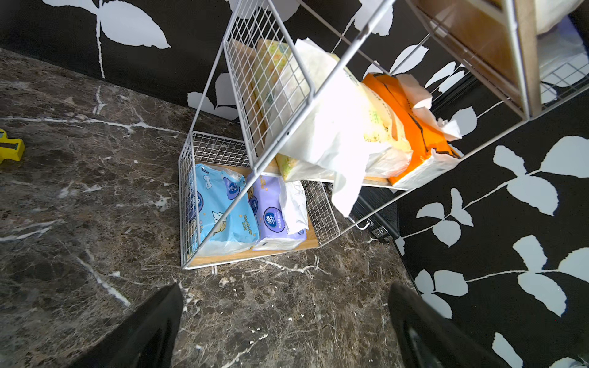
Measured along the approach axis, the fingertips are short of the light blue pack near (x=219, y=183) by 24.8 cm.
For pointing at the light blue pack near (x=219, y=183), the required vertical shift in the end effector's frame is down.
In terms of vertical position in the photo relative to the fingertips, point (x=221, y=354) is further down.
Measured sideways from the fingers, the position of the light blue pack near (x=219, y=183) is 11.8 cm to the left.
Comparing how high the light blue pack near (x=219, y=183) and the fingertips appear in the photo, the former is higher.
